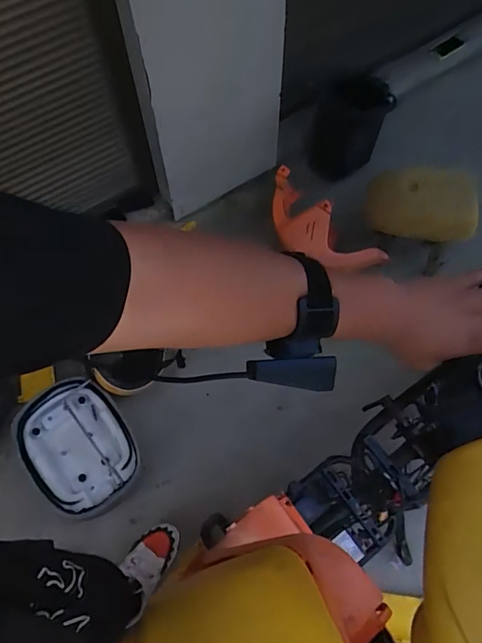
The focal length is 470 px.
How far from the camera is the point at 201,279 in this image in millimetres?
325

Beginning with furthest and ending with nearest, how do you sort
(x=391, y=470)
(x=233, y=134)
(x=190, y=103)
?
(x=233, y=134) → (x=190, y=103) → (x=391, y=470)

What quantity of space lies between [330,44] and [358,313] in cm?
136.0

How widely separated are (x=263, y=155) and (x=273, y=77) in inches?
12.09

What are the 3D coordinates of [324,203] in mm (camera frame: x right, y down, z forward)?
(246, -348, 1394)

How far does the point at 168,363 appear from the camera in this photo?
1.31 metres

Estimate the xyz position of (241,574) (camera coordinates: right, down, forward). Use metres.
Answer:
(0.000, 0.255, 0.471)

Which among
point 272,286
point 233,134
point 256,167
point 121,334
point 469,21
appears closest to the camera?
point 121,334

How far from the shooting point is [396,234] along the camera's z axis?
1473 mm

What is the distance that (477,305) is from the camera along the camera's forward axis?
1.427ft

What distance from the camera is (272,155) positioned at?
1.56 meters

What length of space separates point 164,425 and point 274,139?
94.1cm

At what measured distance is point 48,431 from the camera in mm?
1228

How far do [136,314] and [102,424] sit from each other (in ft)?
3.33

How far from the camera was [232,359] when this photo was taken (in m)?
1.35

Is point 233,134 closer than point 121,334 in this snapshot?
No

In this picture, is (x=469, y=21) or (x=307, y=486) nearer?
(x=307, y=486)

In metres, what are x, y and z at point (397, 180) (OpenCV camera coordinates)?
(0.484, -0.434, 1.468)

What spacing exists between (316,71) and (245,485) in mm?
1282

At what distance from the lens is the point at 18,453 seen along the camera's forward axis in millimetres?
1220

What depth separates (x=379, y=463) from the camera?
106.4cm

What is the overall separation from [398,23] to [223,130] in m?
0.65
